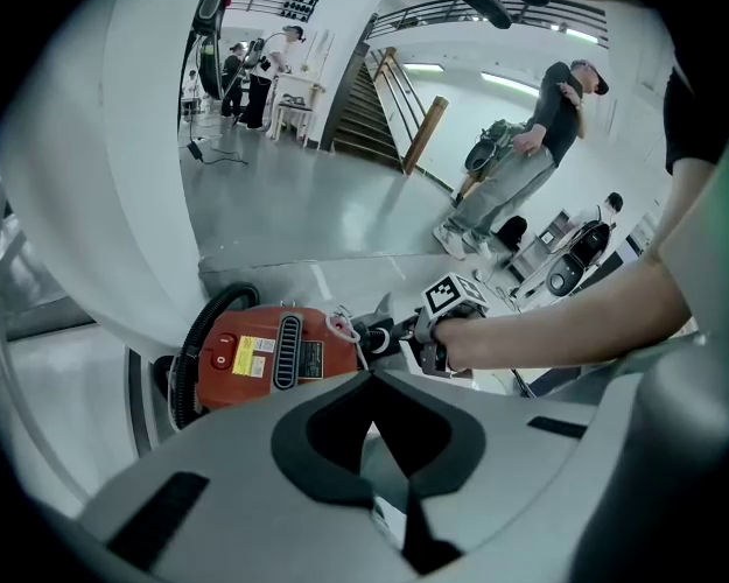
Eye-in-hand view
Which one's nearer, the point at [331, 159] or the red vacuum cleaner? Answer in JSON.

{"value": "red vacuum cleaner"}

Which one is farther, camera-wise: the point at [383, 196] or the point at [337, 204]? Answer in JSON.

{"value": "point at [383, 196]"}

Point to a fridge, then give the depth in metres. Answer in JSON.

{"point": null, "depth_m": null}

